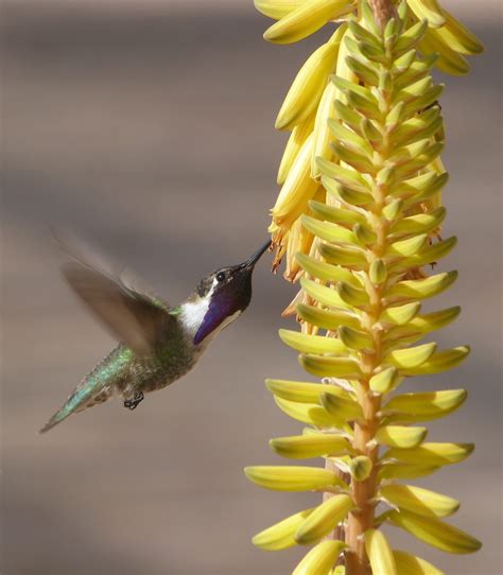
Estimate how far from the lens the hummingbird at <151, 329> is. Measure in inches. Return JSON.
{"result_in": 25.7}
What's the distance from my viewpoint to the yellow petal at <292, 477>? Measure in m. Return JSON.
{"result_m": 0.465}
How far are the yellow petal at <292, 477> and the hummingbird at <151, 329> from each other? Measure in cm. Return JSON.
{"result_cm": 19.5}
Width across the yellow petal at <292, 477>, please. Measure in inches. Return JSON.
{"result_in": 0.2}
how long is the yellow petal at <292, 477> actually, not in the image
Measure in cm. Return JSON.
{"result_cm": 2.4}
